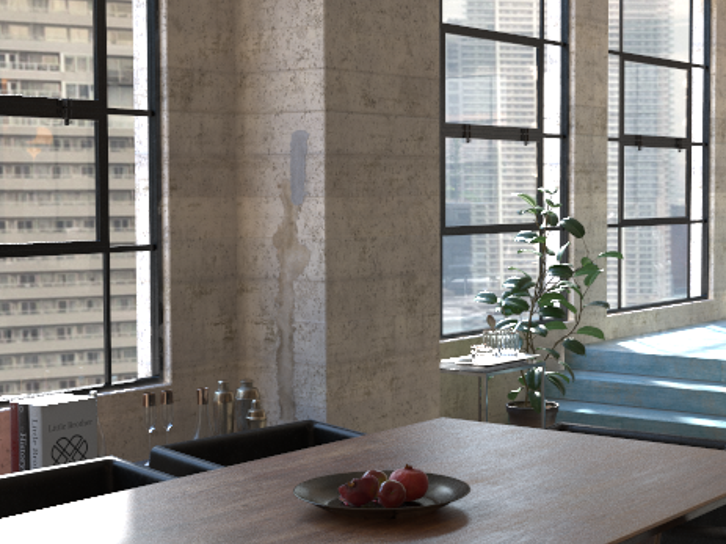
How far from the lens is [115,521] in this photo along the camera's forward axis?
3325 mm

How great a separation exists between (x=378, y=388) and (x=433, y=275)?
707 millimetres

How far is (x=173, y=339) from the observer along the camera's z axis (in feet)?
21.7

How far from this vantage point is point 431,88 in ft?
23.5

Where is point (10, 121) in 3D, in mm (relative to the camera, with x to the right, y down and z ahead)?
(-1478, -633, 5942)

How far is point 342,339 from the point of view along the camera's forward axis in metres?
6.68

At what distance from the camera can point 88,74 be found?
6.25 metres

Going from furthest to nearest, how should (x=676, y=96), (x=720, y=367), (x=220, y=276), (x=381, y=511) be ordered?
(x=676, y=96) → (x=720, y=367) → (x=220, y=276) → (x=381, y=511)

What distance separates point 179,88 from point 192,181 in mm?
439

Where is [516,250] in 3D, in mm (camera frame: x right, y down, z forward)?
(1003, -143, 9021)

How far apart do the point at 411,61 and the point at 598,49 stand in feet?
9.81

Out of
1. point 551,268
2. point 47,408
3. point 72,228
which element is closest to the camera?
point 47,408

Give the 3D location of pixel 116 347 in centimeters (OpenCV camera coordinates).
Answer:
(-112, 34, 644)

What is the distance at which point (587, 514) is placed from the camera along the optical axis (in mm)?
3314

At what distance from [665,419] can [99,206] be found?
3.74 m

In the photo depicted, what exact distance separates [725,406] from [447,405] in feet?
5.51

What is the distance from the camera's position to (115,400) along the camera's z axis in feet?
20.8

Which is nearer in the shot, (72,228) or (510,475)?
(510,475)

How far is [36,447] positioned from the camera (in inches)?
214

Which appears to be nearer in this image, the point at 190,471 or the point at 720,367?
the point at 190,471

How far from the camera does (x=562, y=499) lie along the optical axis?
11.4 feet

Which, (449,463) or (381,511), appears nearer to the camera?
(381,511)

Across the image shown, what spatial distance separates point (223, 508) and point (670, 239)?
785 centimetres
